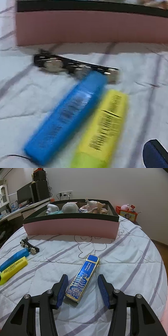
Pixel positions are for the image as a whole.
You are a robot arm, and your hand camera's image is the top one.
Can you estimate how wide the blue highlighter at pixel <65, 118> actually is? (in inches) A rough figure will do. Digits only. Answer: 1
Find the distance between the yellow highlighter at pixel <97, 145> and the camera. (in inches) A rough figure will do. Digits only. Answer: 5
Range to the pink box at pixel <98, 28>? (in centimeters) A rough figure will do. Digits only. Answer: 23
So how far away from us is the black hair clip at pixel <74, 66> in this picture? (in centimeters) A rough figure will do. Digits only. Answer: 19
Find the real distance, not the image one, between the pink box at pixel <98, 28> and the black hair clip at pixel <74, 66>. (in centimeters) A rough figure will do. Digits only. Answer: 8
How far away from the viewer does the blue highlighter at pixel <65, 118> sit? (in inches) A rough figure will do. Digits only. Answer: 6
